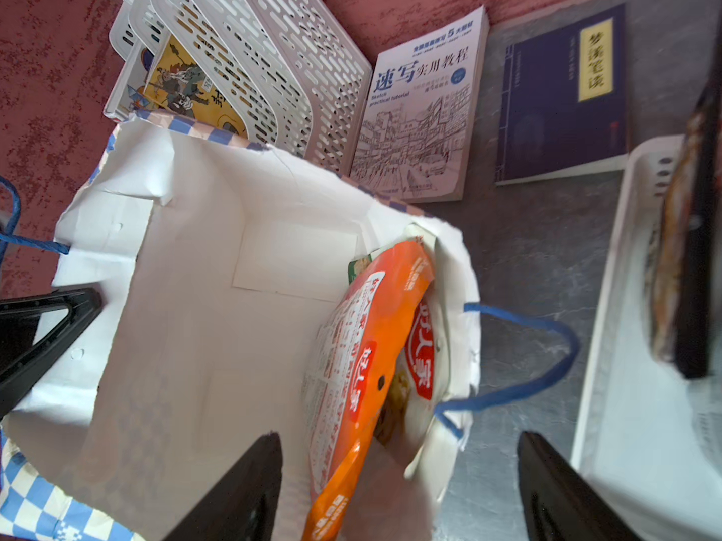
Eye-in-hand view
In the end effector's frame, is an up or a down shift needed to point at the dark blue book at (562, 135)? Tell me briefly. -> The gripper should go up.
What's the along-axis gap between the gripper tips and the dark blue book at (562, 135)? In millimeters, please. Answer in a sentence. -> Depth-wise, along the approach, the dark blue book lies in front of the fingers by 324 millimetres.
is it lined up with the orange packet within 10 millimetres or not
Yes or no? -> No.
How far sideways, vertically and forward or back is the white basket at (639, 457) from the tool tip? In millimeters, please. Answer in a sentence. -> The arm brings its fingertips to the white basket at (639, 457) by translating the gripper 193 millimetres right, 161 millimetres down and 114 millimetres forward.
